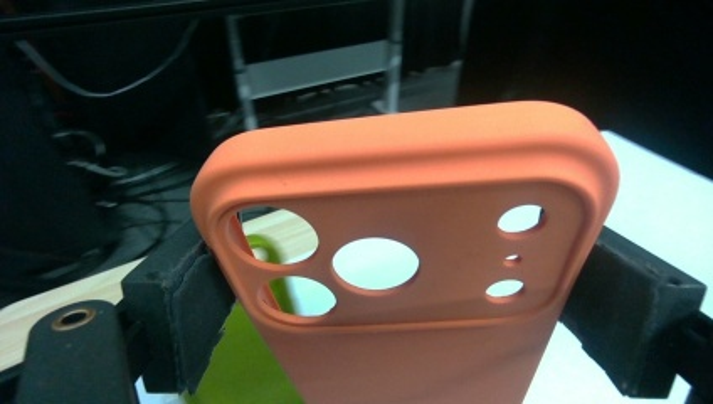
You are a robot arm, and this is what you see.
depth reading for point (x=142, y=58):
1177 millimetres.
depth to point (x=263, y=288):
82 millimetres.
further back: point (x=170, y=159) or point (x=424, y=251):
Point (x=170, y=159).
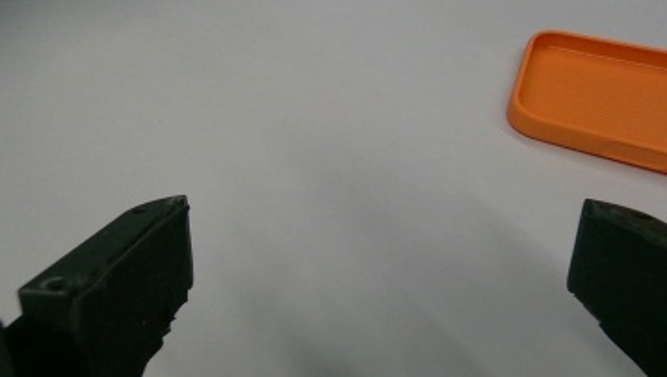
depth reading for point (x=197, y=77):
214 millimetres.
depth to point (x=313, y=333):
133 millimetres.
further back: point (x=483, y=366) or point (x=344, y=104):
Point (x=344, y=104).
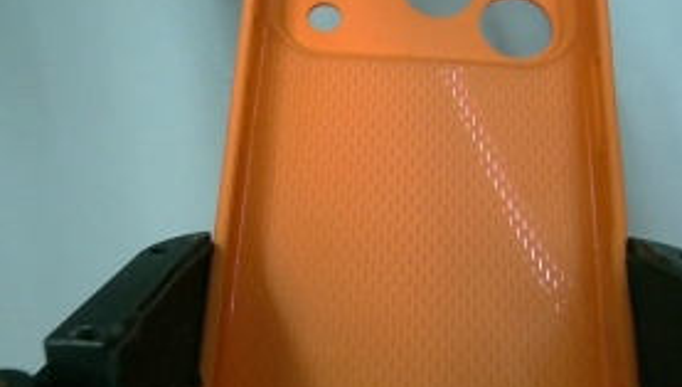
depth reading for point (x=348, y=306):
95 millimetres.
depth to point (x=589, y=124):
106 millimetres.
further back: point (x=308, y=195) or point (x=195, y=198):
Point (x=195, y=198).
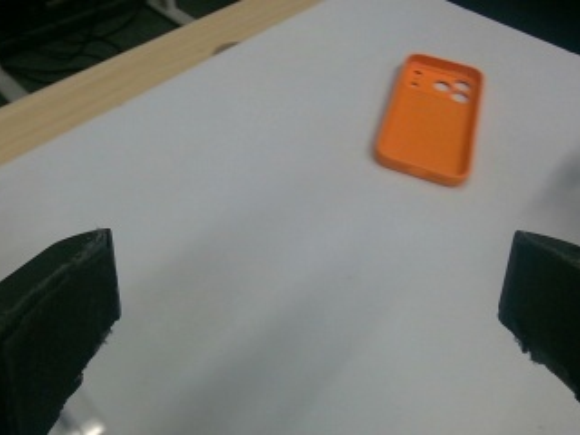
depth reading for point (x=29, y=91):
1376 millimetres.
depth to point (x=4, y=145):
323 millimetres.
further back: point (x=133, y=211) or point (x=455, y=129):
Point (x=455, y=129).
